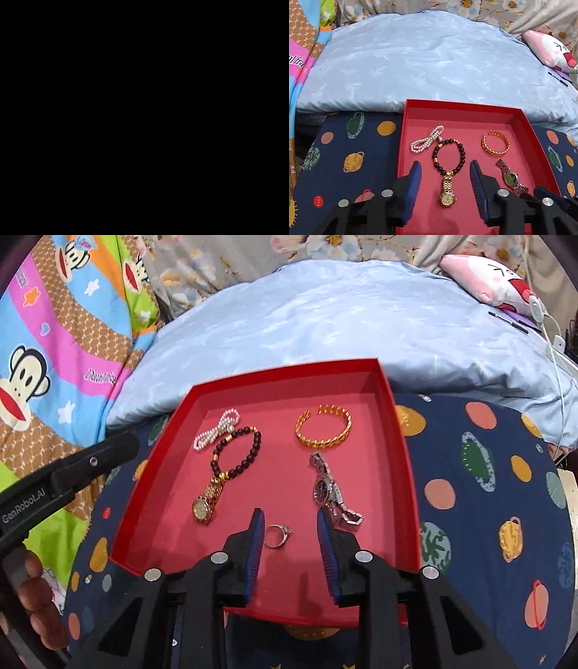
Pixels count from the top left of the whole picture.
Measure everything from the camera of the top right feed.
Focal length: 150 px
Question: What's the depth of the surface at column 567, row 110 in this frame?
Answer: 37.3 centimetres

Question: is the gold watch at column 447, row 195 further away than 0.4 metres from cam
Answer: No

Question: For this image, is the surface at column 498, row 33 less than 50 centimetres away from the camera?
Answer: No

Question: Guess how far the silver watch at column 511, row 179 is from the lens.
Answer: 21.3 centimetres

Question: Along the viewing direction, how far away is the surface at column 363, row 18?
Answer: 77.0 centimetres

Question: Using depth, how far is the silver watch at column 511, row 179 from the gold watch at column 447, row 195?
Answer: 11.4 centimetres

